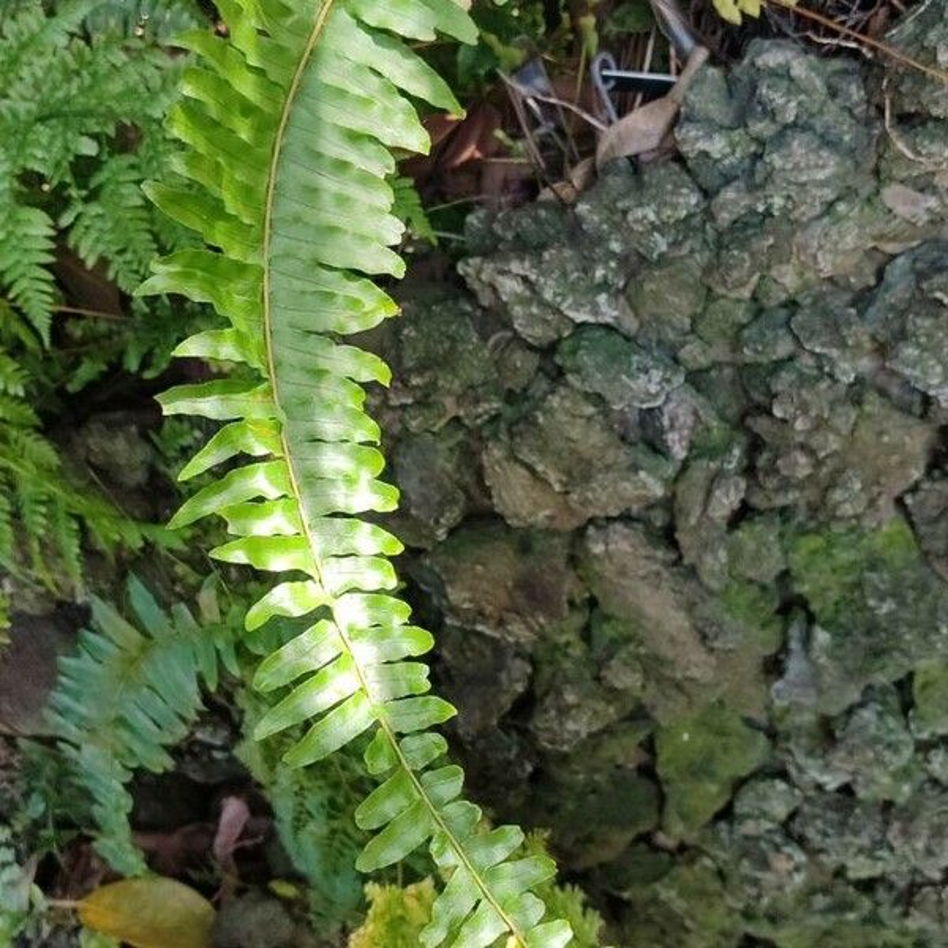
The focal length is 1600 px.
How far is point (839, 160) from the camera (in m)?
0.783
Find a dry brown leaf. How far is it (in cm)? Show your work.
Position in the image: (648, 119)
Edge pixels: (596, 166), (707, 57)
Apparent span = sqrt((707 - 596)^2 + (166 - 57)^2) = 156 px
Actual span ≈ 8.0 cm
Depth = focal length * actual span / apparent span = 1600 * 8.0 / 156 = 82.1 cm
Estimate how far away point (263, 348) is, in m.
0.687
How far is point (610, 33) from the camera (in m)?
0.838
